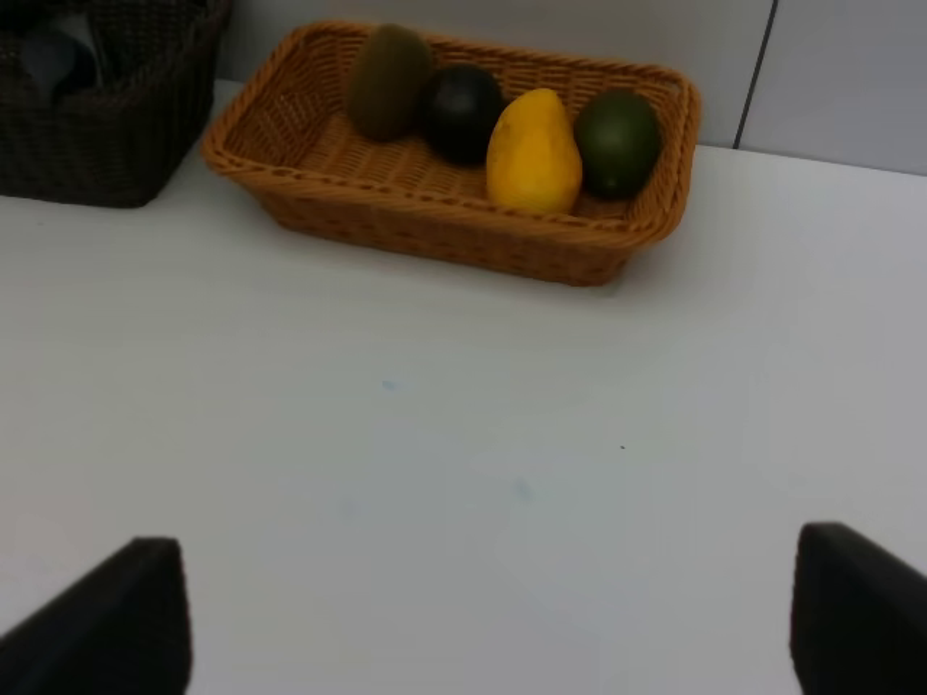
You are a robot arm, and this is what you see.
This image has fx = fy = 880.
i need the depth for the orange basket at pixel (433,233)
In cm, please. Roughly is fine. 55 cm
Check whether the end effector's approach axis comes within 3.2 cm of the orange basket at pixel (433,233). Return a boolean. false
